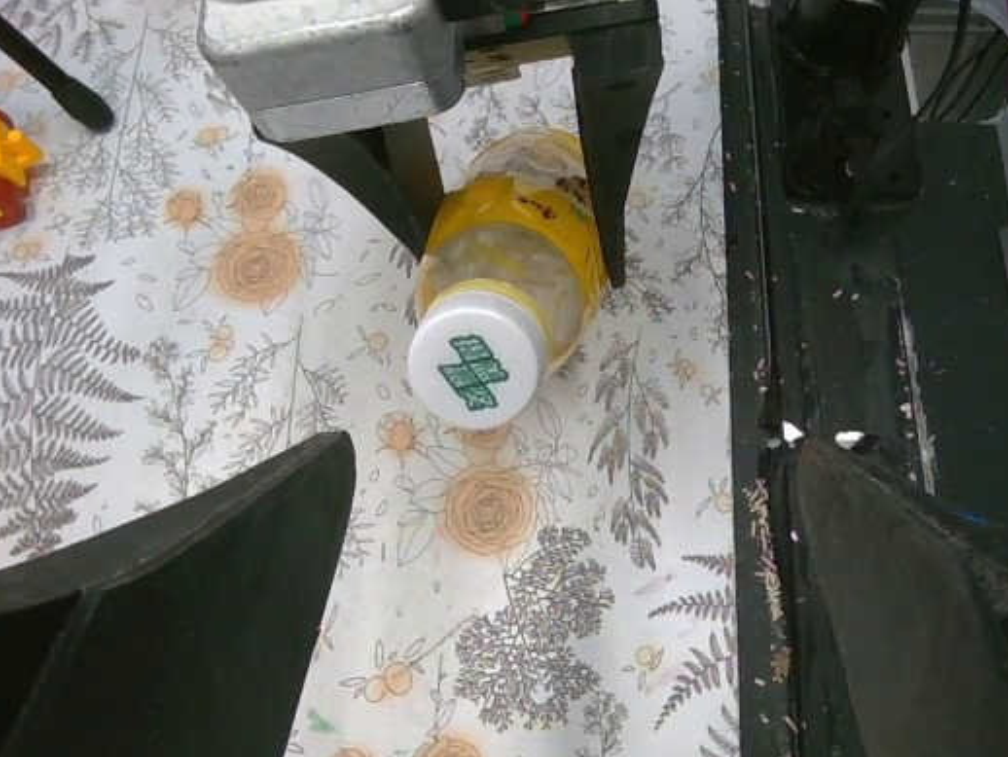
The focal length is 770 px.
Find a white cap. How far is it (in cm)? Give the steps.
Pixel: (479, 351)
Endpoints: (419, 326), (537, 385)
Span in pixels = sqrt((537 - 419)^2 + (385 - 326)^2) = 132 px
Actual span ≈ 2.8 cm
Distance from the camera = focal length * actual span / span in pixels = 770 * 2.8 / 132 = 16.3 cm
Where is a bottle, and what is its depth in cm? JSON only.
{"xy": [518, 191], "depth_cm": 22.5}
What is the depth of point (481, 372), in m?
0.166
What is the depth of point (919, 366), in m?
0.359
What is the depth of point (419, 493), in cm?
34.0
